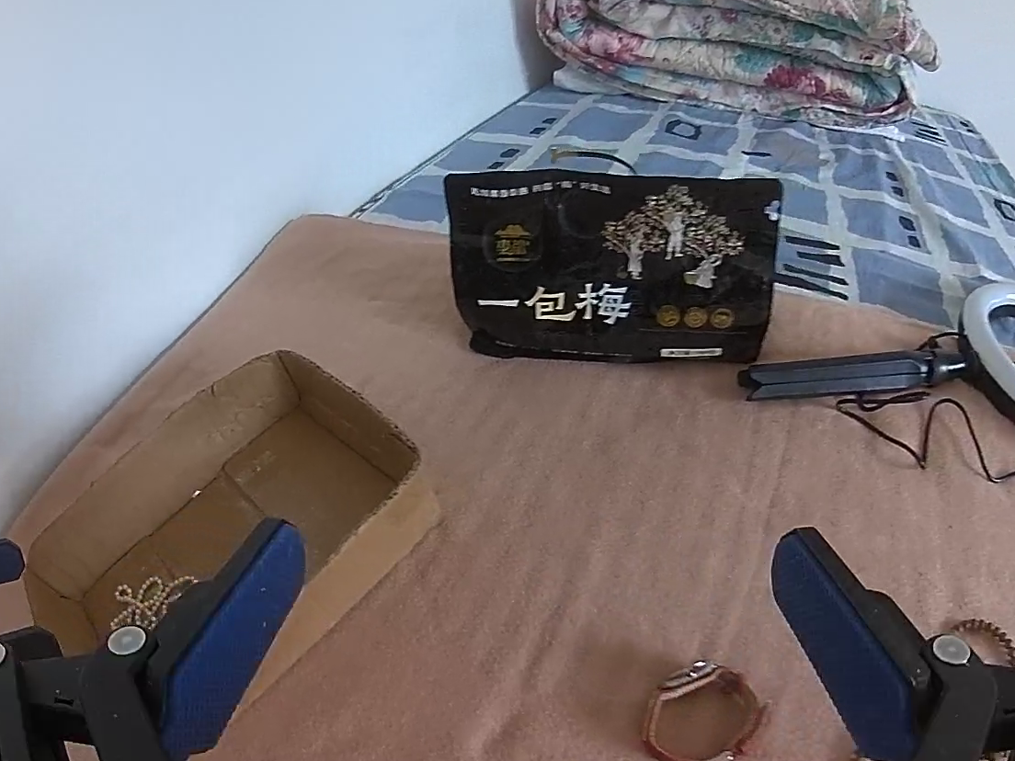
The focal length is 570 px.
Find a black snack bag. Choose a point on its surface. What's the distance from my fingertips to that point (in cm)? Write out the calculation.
Where the fingertips would meet: at (537, 514), depth ≈ 12.9 cm
Black snack bag: at (615, 270), depth ≈ 39.7 cm
Ahead = object depth - fingertip depth = 39.7 - 12.9 = 26.8 cm
Right of the fingertips ≈ 5.8 cm
Down from the fingertips ≈ -9.9 cm
Straight-line distance = √(ahead² + right² + down²) = √(26.8² + 5.8² + (-9.9)²) = 29.2 cm
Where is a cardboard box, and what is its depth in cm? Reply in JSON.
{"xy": [354, 445], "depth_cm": 37.4}
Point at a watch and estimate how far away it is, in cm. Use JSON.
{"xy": [702, 716], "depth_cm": 23.7}
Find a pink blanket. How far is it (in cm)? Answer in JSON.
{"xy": [575, 502], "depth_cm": 34.6}
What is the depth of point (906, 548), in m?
0.289
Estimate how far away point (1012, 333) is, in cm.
43.3
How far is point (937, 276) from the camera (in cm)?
51.9
